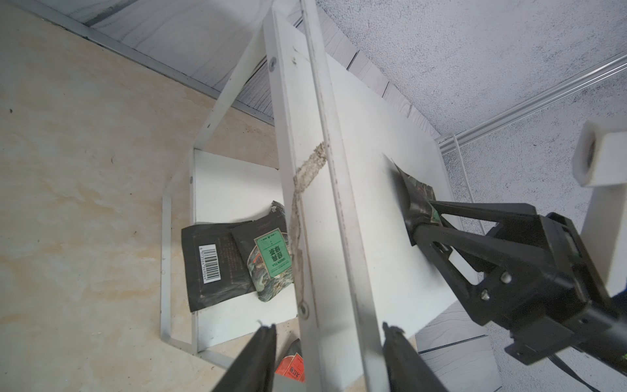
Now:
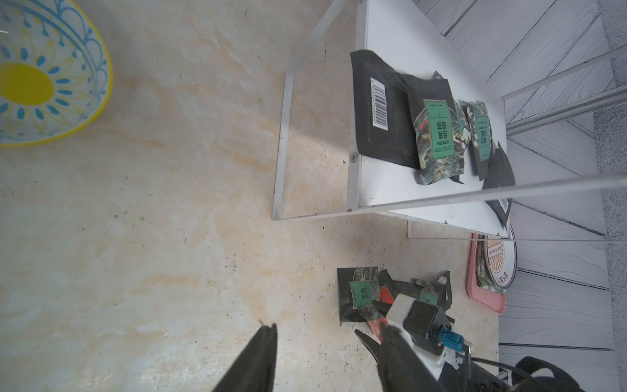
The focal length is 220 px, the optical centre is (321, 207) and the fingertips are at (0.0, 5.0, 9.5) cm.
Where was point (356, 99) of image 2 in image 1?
[187, 268]
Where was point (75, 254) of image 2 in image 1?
out of view
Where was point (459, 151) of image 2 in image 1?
[297, 258]
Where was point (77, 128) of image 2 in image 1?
out of view
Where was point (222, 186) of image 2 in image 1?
[98, 329]
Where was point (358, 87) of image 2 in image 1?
[188, 258]
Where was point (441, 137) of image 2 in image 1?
[276, 259]
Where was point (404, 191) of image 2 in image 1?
[248, 314]
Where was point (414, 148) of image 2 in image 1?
[250, 279]
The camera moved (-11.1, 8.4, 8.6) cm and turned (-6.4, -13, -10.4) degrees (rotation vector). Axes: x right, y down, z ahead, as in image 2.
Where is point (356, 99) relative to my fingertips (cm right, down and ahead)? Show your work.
In image 1: (187, 268)
Lens distortion: small, but non-square pixels can throw off triangulation
Depth ≈ 16.1 cm
Right of the camera ≈ 2.6 cm
Down from the camera ≈ -7.5 cm
Offset = (right, down, depth) − fingertips = (2.6, -7.5, 16.1) − (0.0, 5.0, 9.5) = (2.6, -12.5, 6.6) cm
Between the fingers? no
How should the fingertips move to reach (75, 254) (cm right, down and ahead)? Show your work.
In image 1: out of view, so can't triangulate
Depth ≈ 18.7 cm
Right of the camera ≈ -21.0 cm
Down from the camera ≈ 3.7 cm
Offset = (right, down, depth) − fingertips = (-21.0, 3.7, 18.7) − (0.0, 5.0, 9.5) = (-21.0, -1.3, 9.2) cm
Between the fingers? no
